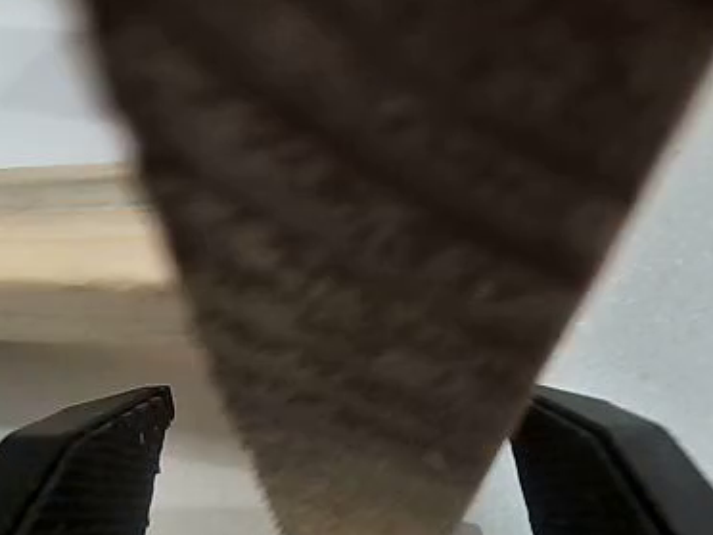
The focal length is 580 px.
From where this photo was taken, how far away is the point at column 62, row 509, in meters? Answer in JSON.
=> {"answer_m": 0.059}
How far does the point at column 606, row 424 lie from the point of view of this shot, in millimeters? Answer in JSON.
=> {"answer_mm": 69}
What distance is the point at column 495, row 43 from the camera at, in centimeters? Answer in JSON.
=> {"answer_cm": 3.8}
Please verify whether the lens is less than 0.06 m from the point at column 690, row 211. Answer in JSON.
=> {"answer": false}
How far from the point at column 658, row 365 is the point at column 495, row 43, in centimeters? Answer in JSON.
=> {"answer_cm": 10.2}
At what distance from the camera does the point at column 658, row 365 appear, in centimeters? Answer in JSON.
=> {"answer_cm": 11.9}
